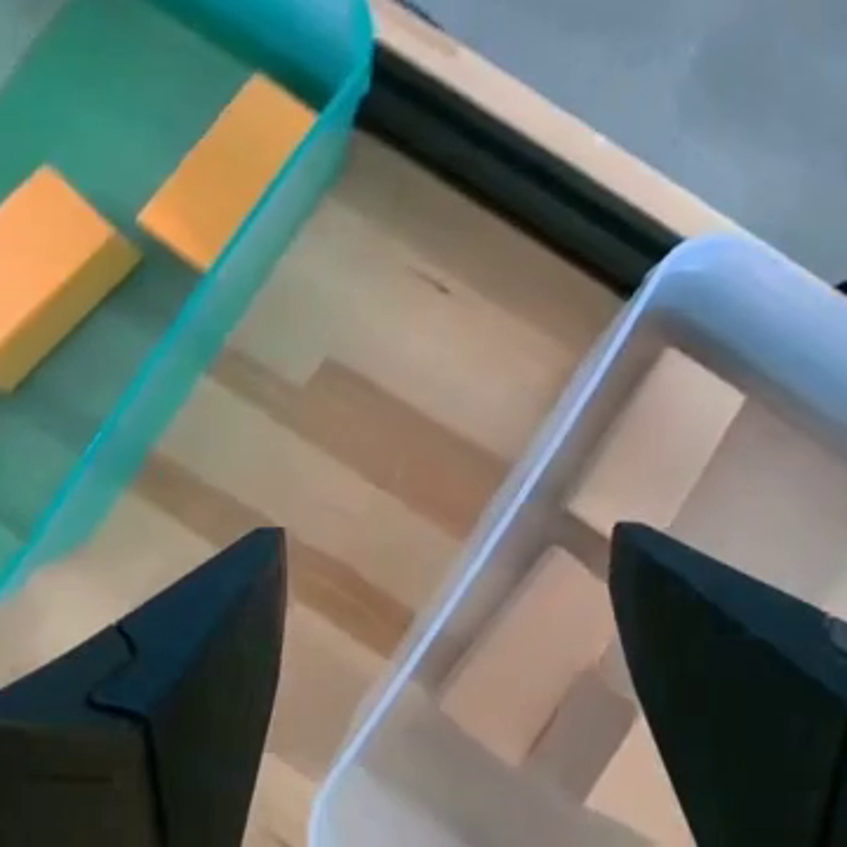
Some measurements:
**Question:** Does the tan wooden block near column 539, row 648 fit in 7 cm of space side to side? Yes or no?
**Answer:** yes

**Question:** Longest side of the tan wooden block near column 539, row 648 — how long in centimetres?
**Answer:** around 7 cm

